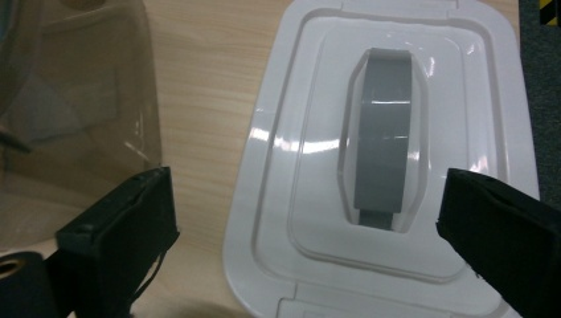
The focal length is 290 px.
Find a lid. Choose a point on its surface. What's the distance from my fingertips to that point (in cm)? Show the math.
Where the fingertips would meet: pixel (302, 180), depth ≈ 11.2 cm
Lid: pixel (312, 263), depth ≈ 15.7 cm
Forward = object depth − fingertip depth = 15.7 − 11.2 = 4.5 cm
Right of the fingertips ≈ 0.9 cm
Down from the fingertips ≈ 4.8 cm
Total distance = √(forward² + right² + down²) = √(4.5² + 0.9² + 4.8²) = 6.6 cm
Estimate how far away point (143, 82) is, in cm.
22.1
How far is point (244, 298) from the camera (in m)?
0.152
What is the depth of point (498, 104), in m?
0.183
